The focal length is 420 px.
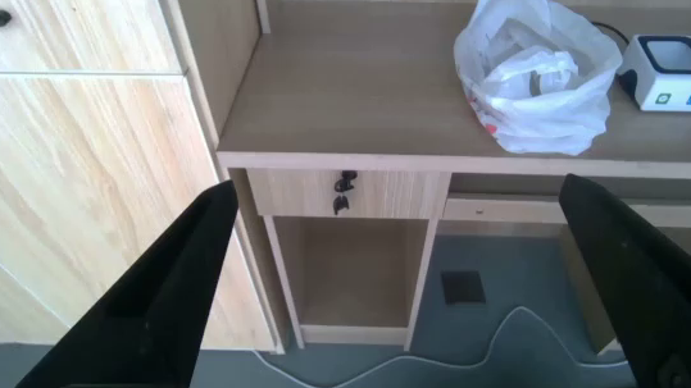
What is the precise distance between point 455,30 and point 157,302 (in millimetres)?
734

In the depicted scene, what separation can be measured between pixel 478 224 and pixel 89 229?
90.8 centimetres

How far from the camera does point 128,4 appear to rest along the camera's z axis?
0.400m

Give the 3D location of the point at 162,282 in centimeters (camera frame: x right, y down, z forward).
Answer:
(-3.9, 1.9, 8.9)

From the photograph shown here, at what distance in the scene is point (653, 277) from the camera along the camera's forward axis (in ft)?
0.280

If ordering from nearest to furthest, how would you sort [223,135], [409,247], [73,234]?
[223,135]
[73,234]
[409,247]

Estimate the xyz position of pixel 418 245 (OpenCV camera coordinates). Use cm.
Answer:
(13.4, 9.5, 75.6)

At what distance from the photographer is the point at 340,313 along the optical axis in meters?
0.926

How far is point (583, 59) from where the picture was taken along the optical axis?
56.8cm

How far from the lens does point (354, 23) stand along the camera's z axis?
727 mm

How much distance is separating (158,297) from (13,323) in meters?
1.005

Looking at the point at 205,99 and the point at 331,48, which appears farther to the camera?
the point at 331,48

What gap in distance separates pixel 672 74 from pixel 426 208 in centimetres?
36.5

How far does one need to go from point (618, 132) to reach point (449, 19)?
0.345 meters

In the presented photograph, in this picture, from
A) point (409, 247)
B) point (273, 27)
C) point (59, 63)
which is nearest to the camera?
point (59, 63)

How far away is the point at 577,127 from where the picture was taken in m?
0.484

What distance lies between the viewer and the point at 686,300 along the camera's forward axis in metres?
0.077

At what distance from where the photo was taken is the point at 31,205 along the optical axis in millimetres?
590

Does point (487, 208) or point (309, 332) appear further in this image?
point (309, 332)

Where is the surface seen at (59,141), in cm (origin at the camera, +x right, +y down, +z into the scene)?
(-34.2, -6.2, 51.2)

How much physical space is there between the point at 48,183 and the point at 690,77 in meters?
0.854

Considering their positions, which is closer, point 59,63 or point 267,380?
point 59,63

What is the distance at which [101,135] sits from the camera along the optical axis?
0.503 meters
